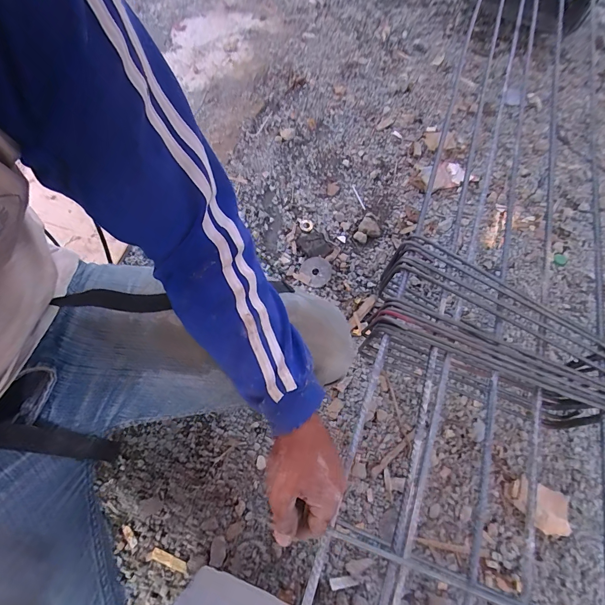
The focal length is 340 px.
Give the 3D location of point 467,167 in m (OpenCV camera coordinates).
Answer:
(0.460, -0.375, 0.958)

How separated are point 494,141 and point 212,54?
860 millimetres

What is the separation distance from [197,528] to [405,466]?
1.214 feet

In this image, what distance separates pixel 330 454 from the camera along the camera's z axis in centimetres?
35.2

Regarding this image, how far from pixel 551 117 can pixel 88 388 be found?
1.439 metres

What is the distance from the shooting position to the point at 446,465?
62.6 cm

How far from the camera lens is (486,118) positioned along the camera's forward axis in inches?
41.82

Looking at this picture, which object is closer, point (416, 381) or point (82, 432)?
point (82, 432)

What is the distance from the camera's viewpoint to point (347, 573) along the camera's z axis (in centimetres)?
54.7

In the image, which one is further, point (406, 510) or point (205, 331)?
point (406, 510)

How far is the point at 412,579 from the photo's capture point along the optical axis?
0.557m

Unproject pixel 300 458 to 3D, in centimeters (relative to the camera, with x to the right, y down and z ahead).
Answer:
(-0.2, 15.0, 33.2)

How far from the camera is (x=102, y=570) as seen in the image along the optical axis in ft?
1.207

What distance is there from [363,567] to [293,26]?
1313mm

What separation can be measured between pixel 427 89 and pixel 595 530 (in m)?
1.129

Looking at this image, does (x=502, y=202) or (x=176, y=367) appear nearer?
(x=176, y=367)

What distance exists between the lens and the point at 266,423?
636 millimetres

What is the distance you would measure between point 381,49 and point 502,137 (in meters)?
0.450

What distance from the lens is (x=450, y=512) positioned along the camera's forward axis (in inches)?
23.45

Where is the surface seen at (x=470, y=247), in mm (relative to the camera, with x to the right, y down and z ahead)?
(416, -136, 852)

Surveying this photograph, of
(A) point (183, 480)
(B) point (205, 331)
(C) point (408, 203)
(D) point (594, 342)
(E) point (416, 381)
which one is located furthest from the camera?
(C) point (408, 203)

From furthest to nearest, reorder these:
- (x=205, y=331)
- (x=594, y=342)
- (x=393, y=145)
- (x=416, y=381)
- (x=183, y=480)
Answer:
(x=393, y=145) → (x=416, y=381) → (x=183, y=480) → (x=594, y=342) → (x=205, y=331)

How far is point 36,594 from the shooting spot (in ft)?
1.043
